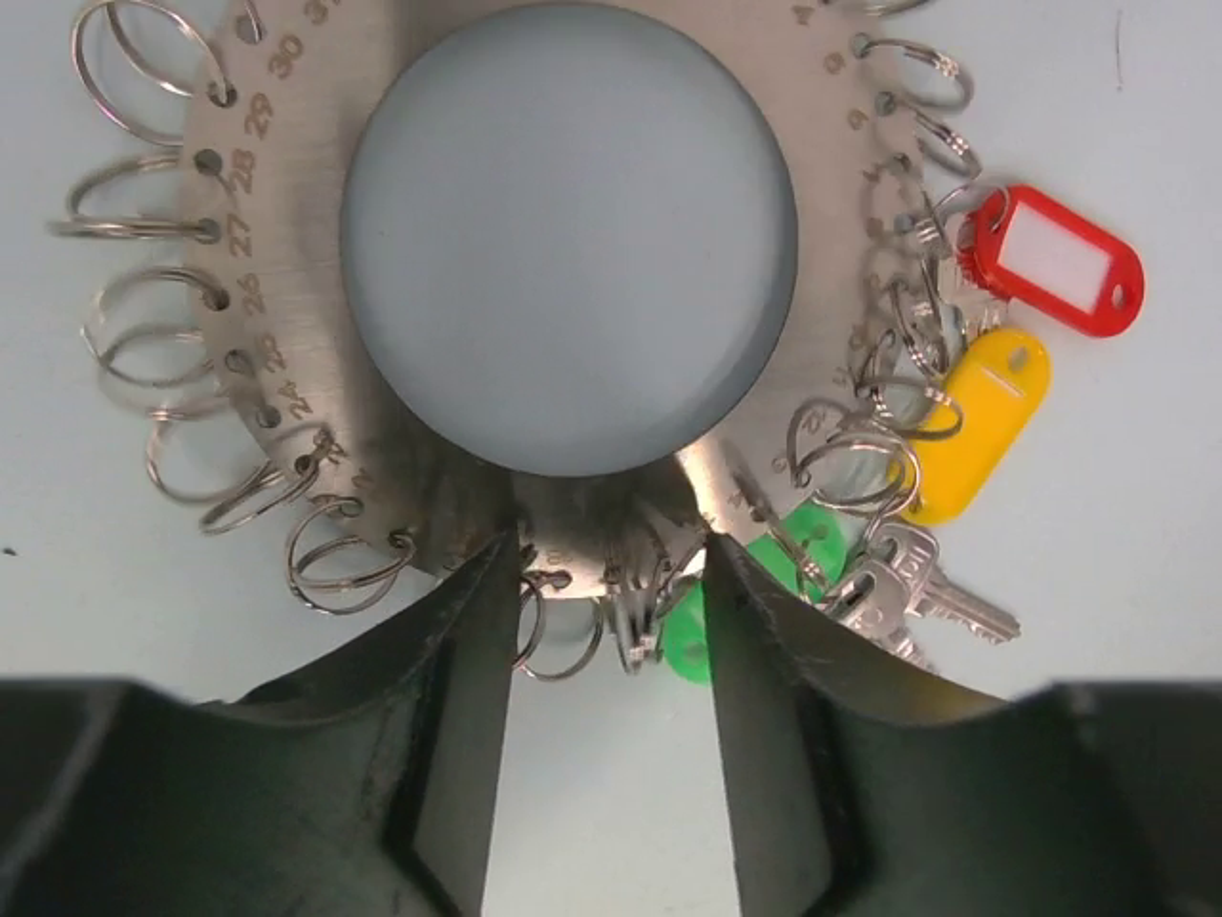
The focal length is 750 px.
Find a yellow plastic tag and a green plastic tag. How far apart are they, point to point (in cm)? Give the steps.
Yellow plastic tag: at (974, 419), depth ~ 16.0 cm
Green plastic tag: at (690, 639), depth ~ 16.2 cm
Difference in the image plane ~ 7.8 cm
Depth difference = 16.2 - 16.0 = 0.2 cm
Straight-line distance = sqrt(difference in the image plane**2 + depth difference**2) = sqrt(7.8**2 + 0.2**2) = 7.8 cm
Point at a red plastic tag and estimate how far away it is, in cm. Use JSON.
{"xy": [1051, 260], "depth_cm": 15.9}
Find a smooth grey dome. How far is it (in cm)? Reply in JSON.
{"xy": [569, 232], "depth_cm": 14.1}
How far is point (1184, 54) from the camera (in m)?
0.155
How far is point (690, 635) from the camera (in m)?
0.162
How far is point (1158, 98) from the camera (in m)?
0.157
